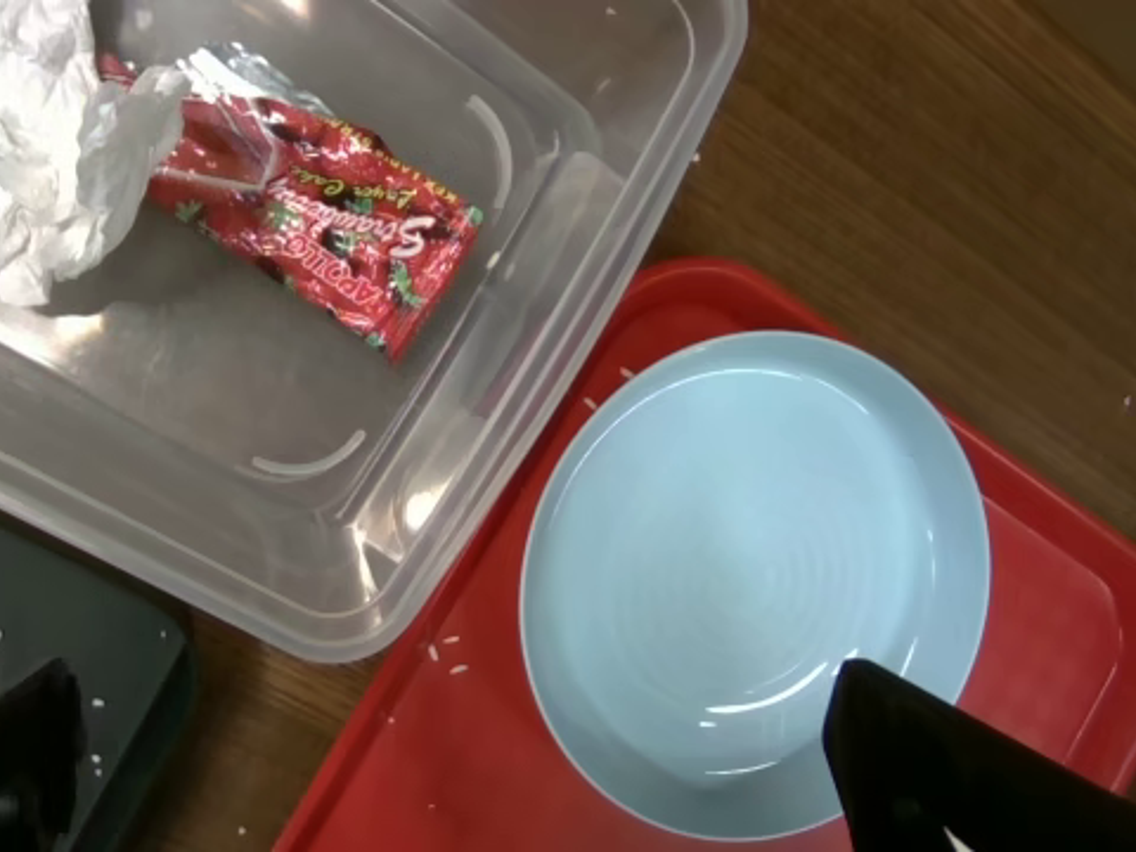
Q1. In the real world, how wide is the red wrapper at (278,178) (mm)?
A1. 52 mm.

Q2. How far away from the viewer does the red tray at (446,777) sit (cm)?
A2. 27.7 cm.

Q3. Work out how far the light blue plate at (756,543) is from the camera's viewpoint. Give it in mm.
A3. 294 mm.

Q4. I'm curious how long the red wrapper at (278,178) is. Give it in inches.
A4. 3.6 in.

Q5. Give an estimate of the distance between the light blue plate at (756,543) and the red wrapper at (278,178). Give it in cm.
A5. 21.5 cm.

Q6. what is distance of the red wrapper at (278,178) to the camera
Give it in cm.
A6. 23.3 cm.

